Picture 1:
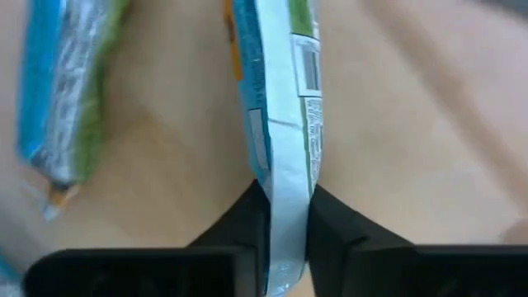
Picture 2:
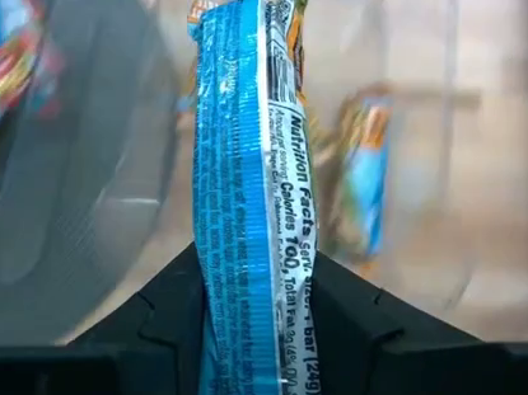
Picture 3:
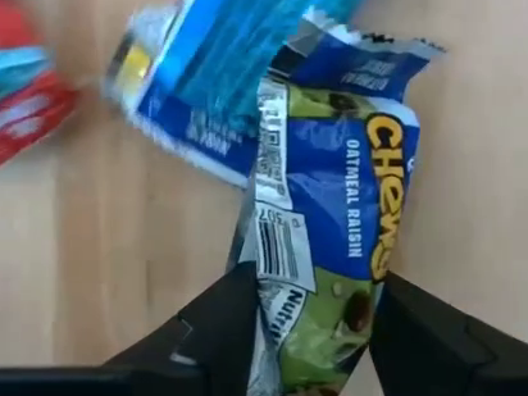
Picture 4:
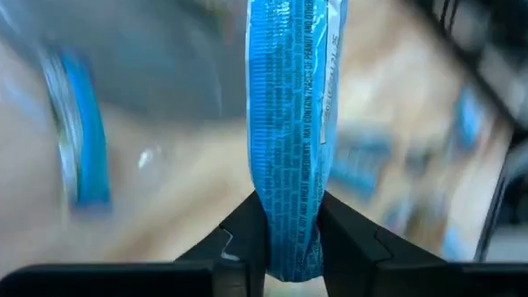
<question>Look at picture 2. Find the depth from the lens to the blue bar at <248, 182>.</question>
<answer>I'd say 8.4 centimetres.</answer>
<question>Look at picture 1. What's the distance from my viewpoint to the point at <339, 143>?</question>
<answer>I'd say 11.0 centimetres.</answer>
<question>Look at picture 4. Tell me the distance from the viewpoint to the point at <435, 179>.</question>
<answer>That's 43.3 centimetres.</answer>
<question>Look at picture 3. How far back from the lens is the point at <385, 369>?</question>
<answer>About 8.6 centimetres.</answer>
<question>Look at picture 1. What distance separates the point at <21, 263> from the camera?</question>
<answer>The camera is 11.6 centimetres from the point at <21, 263>.</answer>
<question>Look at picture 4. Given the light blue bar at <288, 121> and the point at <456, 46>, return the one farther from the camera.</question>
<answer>The point at <456, 46>, it's more distant.</answer>
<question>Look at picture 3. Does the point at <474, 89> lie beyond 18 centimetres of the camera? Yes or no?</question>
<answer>No.</answer>
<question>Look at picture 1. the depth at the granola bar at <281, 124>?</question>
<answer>I'd estimate 7.9 centimetres.</answer>
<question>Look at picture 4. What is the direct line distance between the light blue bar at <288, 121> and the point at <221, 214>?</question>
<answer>I'd say 20.5 centimetres.</answer>
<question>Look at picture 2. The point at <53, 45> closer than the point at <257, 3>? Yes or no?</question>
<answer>No.</answer>
